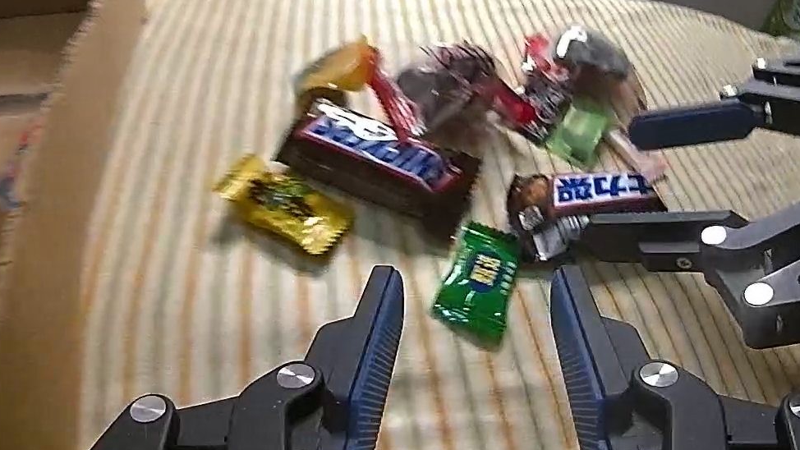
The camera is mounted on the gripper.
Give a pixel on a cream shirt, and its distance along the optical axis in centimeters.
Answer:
This photo doesn't show any cream shirt.
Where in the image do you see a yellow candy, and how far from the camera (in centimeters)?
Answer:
(287, 203), 16.9 centimetres
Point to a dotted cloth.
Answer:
I don't see a dotted cloth.
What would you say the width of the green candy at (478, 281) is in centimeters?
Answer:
2.4 centimetres wide.
